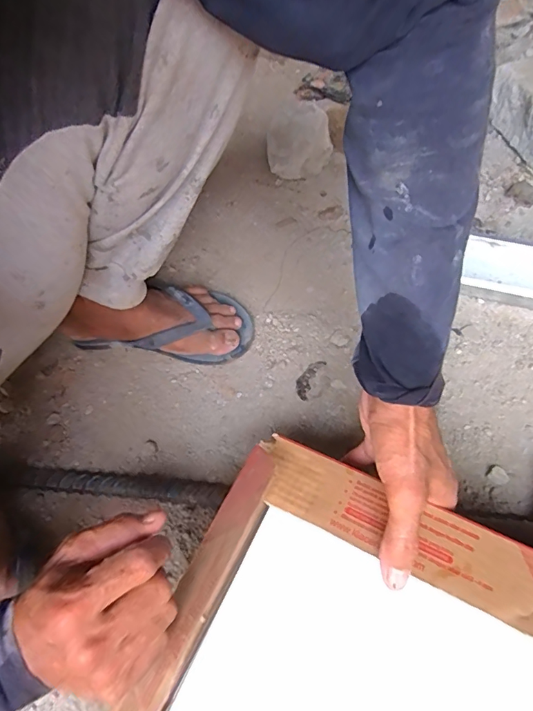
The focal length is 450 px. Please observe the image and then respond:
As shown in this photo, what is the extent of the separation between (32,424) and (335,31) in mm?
516

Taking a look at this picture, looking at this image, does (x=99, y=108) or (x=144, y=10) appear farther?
(x=99, y=108)

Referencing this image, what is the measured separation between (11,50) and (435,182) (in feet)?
0.771

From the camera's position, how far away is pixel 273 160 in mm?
707

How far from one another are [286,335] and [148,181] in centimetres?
30.6

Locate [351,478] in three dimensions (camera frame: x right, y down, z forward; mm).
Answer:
(68, 99, 360)

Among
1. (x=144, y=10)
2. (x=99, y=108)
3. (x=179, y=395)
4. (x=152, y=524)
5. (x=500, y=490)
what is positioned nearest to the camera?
(x=144, y=10)

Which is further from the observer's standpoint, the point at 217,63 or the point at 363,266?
the point at 363,266

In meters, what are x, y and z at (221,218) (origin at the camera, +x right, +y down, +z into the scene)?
(-0.070, -0.216, 0.707)

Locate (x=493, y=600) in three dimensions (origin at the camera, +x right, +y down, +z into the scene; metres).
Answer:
(0.149, 0.160, 0.293)

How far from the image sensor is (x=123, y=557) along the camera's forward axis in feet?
0.918

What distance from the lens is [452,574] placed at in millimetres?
305

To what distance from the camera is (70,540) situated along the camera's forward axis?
30.7cm

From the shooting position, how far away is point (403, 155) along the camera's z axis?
26.1cm

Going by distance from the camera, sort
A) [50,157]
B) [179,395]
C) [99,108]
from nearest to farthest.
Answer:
1. [99,108]
2. [50,157]
3. [179,395]

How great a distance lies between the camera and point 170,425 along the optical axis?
53.4cm

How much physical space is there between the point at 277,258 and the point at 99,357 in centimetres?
28.4

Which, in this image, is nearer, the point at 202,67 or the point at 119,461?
the point at 202,67

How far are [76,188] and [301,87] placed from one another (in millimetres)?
739

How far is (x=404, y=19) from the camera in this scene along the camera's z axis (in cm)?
23.0

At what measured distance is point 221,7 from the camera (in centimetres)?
22.2

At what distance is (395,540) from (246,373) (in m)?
0.303

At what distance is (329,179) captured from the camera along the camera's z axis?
728 millimetres
